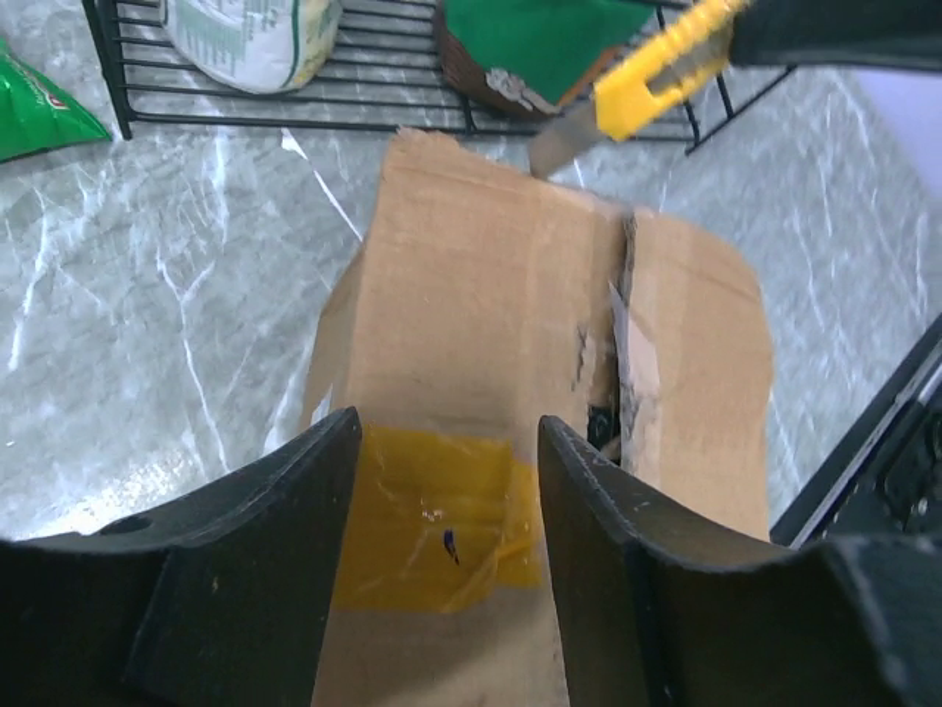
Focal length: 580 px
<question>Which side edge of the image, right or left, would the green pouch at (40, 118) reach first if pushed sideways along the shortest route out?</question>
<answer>left</answer>
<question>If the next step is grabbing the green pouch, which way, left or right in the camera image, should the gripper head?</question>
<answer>left</answer>
